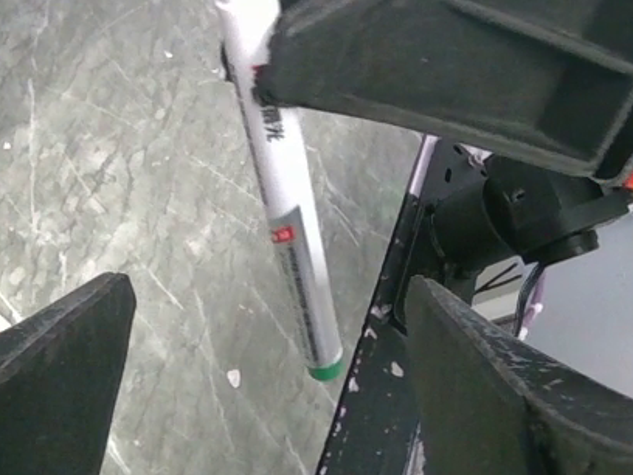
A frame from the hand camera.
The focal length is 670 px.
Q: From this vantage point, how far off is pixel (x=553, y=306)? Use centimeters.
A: 61.3
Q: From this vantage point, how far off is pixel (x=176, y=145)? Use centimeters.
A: 42.5
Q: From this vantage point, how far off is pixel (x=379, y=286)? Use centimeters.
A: 48.9
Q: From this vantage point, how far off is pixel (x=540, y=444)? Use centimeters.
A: 7.0
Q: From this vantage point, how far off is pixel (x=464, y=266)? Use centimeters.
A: 52.4
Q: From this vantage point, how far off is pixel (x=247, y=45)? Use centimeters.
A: 10.9
